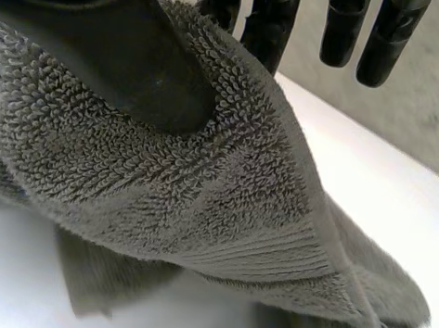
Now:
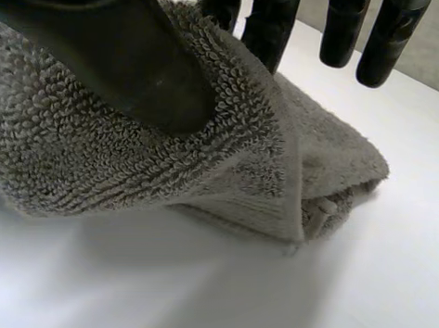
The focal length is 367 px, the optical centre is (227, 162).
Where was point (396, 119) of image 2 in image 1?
[427, 222]
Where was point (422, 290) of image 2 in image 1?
out of view
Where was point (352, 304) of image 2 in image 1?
out of view
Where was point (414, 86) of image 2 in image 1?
out of view
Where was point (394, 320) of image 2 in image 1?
out of view
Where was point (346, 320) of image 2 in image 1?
out of view
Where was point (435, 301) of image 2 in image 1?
out of view
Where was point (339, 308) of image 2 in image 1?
out of view
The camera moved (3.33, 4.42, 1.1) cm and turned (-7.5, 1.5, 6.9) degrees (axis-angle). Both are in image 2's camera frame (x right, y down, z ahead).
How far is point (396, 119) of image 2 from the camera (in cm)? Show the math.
In image 1: (427, 222)
Lens distortion: small
With the camera's turn undone = (427, 222) rotated by (7.5, -1.5, -6.9) degrees = (416, 150)
Parallax in y = 150 - 119 = 31 px
Pixels from centre = 150 - 162 = -12 px
Depth = (focal length * move down - pixels from centre * move ahead) / parallax = (367 * 4.42 - (-12) * 1.1) / 31 = (1622.14 - (-13.2)) / 31 = 1635.34 / 31 = 52.8 cm
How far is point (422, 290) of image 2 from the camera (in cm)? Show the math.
In image 1: out of view, so can't triangulate
Estimated depth ≈ 33.6 cm
